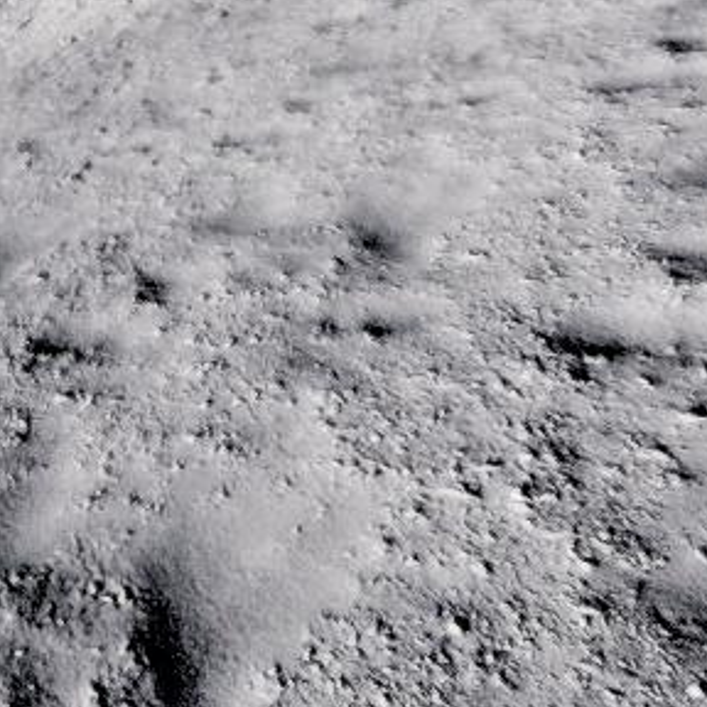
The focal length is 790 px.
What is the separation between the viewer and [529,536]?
3.84 meters

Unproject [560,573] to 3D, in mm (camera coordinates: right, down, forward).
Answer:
(945, 1032, 3619)

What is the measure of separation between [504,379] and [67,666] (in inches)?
119

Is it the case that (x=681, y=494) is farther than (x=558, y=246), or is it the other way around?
(x=558, y=246)

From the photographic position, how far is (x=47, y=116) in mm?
12485

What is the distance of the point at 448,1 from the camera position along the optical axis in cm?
1233

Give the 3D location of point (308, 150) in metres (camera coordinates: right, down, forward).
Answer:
(-0.54, -2.07, 8.87)

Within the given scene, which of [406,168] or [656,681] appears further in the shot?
[406,168]

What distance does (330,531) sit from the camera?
4.06 meters

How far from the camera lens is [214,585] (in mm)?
3859

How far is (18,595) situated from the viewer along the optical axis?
13.1 ft

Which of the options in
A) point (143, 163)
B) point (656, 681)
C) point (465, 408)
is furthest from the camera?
point (143, 163)

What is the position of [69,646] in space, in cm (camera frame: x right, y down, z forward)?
(-143, 148, 364)

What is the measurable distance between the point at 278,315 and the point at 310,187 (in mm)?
2339

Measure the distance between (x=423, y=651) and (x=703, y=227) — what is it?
396 centimetres

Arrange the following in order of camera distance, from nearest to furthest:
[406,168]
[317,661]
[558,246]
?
1. [317,661]
2. [558,246]
3. [406,168]

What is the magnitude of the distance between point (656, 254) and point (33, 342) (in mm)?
4806

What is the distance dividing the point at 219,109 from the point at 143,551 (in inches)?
310

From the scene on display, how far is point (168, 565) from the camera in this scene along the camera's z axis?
402cm

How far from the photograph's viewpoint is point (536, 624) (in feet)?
11.1

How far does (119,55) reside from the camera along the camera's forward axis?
48.2 ft

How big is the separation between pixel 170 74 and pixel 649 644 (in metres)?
11.7

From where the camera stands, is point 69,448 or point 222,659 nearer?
point 222,659
